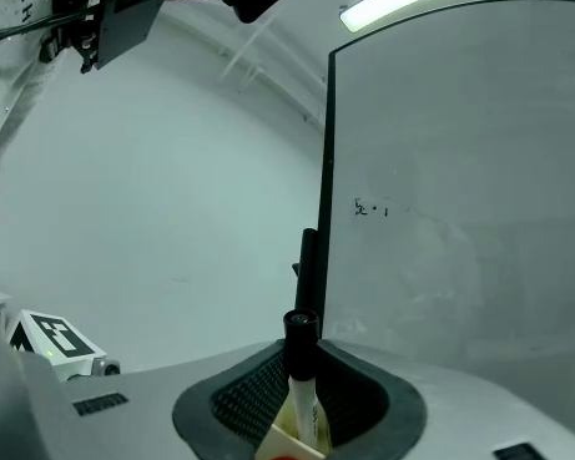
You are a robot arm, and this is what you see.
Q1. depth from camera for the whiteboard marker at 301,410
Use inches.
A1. around 3.8 inches

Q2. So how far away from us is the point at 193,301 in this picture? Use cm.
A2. around 123.2 centimeters

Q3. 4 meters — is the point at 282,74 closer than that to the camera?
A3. yes

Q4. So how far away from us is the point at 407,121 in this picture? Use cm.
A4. around 22.9 centimeters

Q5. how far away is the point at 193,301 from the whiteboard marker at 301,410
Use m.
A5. around 1.379 meters

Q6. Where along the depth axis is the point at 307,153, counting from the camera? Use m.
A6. around 2.499 meters

